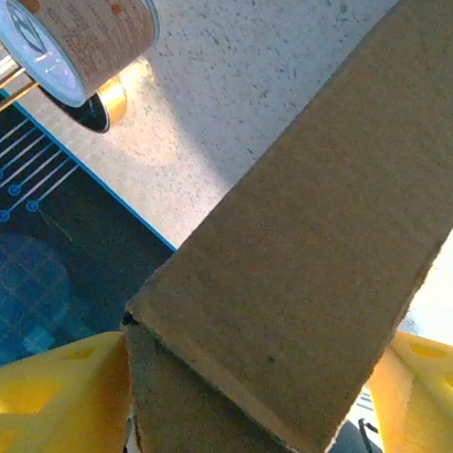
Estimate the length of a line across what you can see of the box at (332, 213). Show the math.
True span ≈ 3.9 cm
Edge pixels: (253, 166), (428, 270)
Span in the image = sqrt((428 - 253)^2 + (270 - 166)^2) = 204 px
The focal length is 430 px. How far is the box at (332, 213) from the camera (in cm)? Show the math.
Distance from the camera = focal length * true span / span in the image = 430 * 3.9 / 204 = 8.2 cm
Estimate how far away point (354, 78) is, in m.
0.096
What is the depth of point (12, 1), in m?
0.209
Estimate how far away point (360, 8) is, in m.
0.164
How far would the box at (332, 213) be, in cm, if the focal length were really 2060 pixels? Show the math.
Distance from the camera = focal length * true span / span in the image = 2060 * 3.9 / 204 = 39.4 cm
